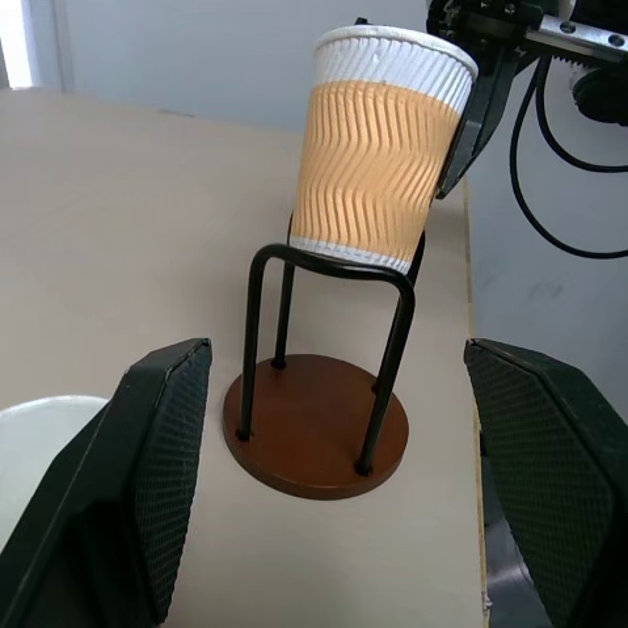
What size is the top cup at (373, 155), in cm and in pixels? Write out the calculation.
Real span ≈ 8.7 cm
Opposite edges: (350, 260), (403, 30)
Apparent span = √((403 - 350)² + (260 - 30)²) = 236 px
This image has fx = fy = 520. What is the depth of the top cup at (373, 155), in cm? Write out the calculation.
Distance from the camera = focal length · real span / apparent span = 520 · 8.7 / 236 = 19.2 cm
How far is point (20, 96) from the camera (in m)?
0.848
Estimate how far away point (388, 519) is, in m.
0.236
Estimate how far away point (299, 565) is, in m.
0.215
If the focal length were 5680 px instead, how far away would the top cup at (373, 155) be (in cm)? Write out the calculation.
Distance from the camera = focal length · real span / apparent span = 5680 · 8.7 / 236 = 209.4 cm
